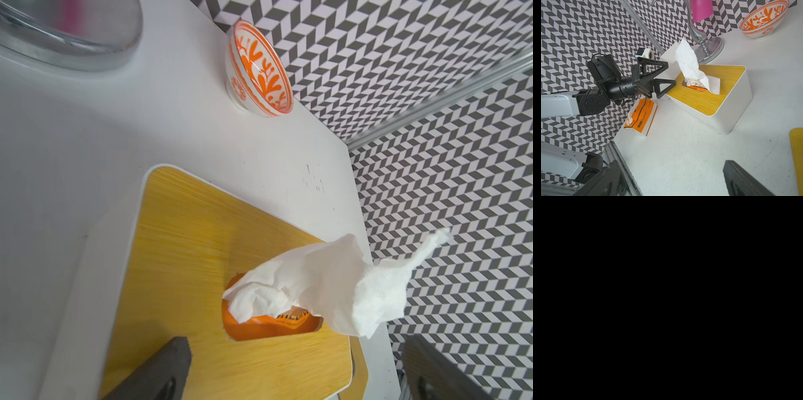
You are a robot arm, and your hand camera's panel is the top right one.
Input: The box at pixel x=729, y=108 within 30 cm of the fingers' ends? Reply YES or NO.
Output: YES
